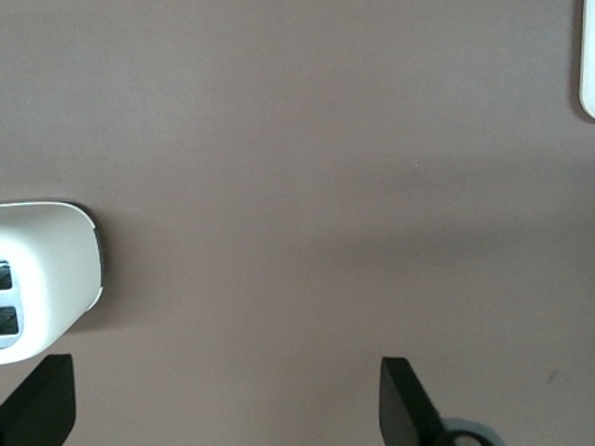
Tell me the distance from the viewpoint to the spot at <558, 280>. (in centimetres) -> 64.8 cm
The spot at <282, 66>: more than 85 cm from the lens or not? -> no
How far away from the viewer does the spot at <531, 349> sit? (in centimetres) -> 66.0 cm
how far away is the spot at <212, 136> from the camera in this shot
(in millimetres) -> 588 mm
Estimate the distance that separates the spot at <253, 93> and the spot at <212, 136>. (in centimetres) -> 6.7 cm
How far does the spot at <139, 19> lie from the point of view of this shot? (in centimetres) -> 56.0 cm
